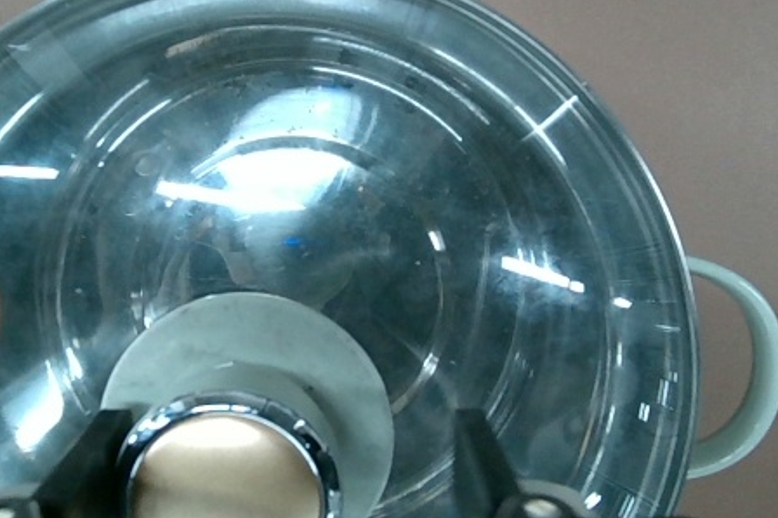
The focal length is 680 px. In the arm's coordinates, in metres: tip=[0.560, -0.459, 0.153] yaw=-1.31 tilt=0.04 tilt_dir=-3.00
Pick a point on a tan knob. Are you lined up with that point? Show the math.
Tan knob: at (231, 499)
Going straight down, the gripper lands at: (293, 434)
Gap right in the picture: about -0.010 m
Gap up in the picture: about 0.006 m (measured in the arm's xy plane; from this camera angle, the point appears below the landing spot)
Picture right, in the arm's axes = (cos(yaw), sin(yaw)) = (cos(-1.31), sin(-1.31)) = (0.258, -0.966)
Picture up, in the arm's axes = (-sin(yaw), cos(yaw)) = (0.966, 0.258)
Move = gap right * picture right + gap up * picture up = -0.010 * (0.258, -0.966) + 0.006 * (0.966, 0.258) = (0.003, 0.011) m
New position = tip + move = (0.560, -0.459) + (0.003, 0.011) = (0.563, -0.448) m
Length of the move = sqrt(0.003^2 + 0.011^2) = 0.011 m
Lined up (within 0.02 m)? 0.011 < 0.02, so yes
